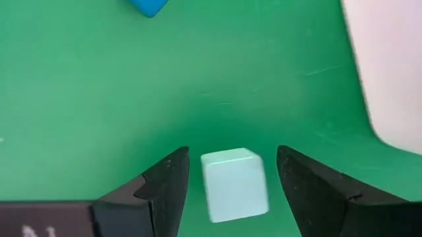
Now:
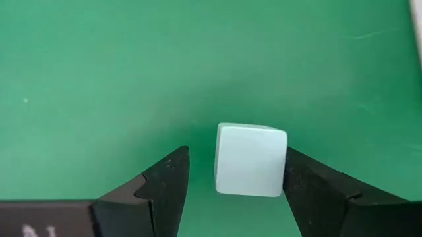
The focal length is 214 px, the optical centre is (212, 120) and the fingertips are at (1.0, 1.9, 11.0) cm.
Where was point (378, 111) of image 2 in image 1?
[330, 138]
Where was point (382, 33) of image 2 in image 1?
[330, 71]
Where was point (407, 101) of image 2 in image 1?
[354, 128]
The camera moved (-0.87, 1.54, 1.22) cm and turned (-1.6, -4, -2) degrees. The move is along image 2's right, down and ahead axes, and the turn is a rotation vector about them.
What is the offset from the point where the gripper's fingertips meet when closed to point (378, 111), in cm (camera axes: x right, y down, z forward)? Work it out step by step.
Same point in image 1: (330, 138)
Lens distortion: small
Without the rotation = (330, 138) rotated by (1.6, 4, 2) degrees = (349, 137)
Shift in x = 349 − 378 = -29 px
Pixels from centre = 349 − 212 = 137 px
Depth = (focal length × move right − pixels from centre × move ahead) / shift = (214 × (-0.87) − 137 × 1.22) / (-29) = (-186.18 − 167.14) / (-29) = -353.32 / (-29) = 12.2 cm
Right of the camera = (x − centre x) × depth / focal length = (378 − 212) × 12.2 / 214 = 9.5 cm
Down from the camera = (y − centre y) × depth / focal length = (111 − 120) × 12.2 / 214 = -0.5 cm
From the fingertips = (right, down, depth) − fingertips = (9.5, -0.5, 12.2) − (1.0, 1.9, 11.0) = (8.5, -2.4, 1.2) cm
Would closing now pinch that exact spot? no
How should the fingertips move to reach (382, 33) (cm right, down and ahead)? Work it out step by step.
Same point in image 1: (330, 71)
Lens distortion: small
Without the rotation = (330, 71) rotated by (1.6, 4, 2) degrees = (353, 67)
Shift in y = 67 − 33 = 34 px
Pixels from centre = 67 − 120 = -53 px
Depth = (focal length × move down − pixels from centre × move ahead) / shift = (214 × 1.54 − (-53) × 1.22) / 34 = (329.56 − (-64.66)) / 34 = 394.22 / 34 = 11.6 cm
Right of the camera = (x − centre x) × depth / focal length = (382 − 212) × 11.6 / 214 = 9.2 cm
Down from the camera = (y − centre y) × depth / focal length = (33 − 120) × 11.6 / 214 = -4.7 cm
From the fingertips = (right, down, depth) − fingertips = (9.2, -4.7, 11.6) − (1.0, 1.9, 11.0) = (8.2, -6.6, 0.6) cm
Would closing now pinch that exact spot? no
